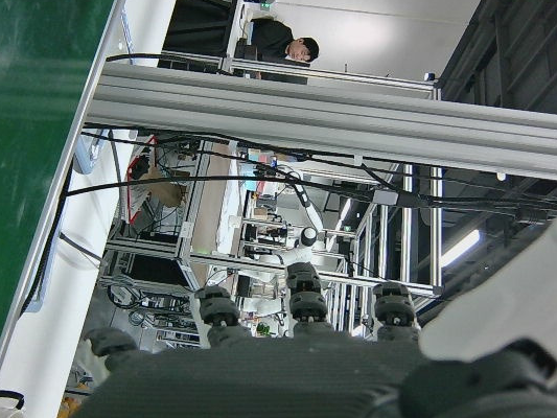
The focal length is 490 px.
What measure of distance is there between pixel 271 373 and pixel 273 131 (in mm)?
399

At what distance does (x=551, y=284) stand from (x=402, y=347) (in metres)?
0.03

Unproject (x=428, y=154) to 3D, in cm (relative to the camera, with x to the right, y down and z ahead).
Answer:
(14.6, -5.3, 47.7)

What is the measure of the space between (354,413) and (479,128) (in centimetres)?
44.8

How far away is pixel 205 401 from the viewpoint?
8.5 cm

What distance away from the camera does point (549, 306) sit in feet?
0.25

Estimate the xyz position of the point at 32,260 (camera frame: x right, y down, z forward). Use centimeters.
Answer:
(-14.3, 3.0, 27.9)

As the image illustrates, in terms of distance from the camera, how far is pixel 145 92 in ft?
1.57

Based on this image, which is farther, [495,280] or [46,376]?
[46,376]

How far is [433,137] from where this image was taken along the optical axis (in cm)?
47.7

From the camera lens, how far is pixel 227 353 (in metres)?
0.10

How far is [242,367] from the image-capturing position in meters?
0.09

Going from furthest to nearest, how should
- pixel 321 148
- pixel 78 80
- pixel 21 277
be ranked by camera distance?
pixel 321 148
pixel 78 80
pixel 21 277

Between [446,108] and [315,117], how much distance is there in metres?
0.13

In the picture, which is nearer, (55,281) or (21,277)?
(21,277)

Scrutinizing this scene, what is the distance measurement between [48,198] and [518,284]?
10.70 inches

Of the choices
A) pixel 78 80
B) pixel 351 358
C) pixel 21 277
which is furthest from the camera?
pixel 78 80

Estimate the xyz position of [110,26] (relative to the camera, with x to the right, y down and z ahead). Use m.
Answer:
(-0.123, -0.134, 0.351)

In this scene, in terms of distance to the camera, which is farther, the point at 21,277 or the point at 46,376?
the point at 46,376

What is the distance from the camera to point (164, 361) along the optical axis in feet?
0.32

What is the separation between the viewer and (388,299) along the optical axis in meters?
0.22

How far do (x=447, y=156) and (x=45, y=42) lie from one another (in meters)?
0.37

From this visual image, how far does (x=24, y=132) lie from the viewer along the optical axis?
0.800 ft
